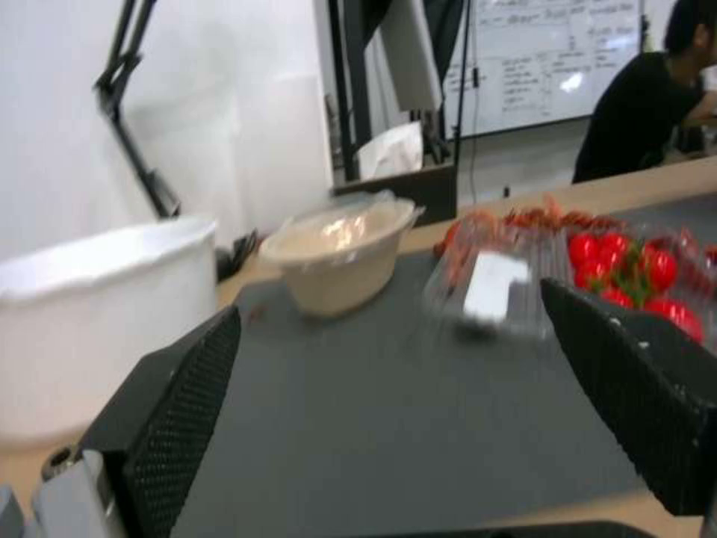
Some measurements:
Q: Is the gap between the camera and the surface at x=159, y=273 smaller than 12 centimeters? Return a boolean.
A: false
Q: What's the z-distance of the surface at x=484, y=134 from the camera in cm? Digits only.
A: 261.2
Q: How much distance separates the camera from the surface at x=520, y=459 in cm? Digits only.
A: 18.3
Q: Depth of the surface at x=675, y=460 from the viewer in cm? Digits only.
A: 7.2
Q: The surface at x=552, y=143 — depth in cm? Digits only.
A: 286.8
